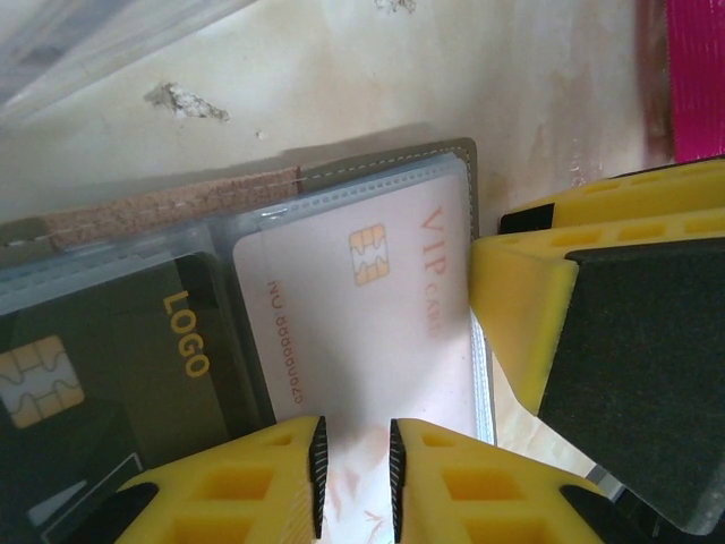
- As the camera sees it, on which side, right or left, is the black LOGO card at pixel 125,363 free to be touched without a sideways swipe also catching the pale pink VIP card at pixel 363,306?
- left
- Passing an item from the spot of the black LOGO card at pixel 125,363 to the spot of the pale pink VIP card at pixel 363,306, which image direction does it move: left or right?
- right
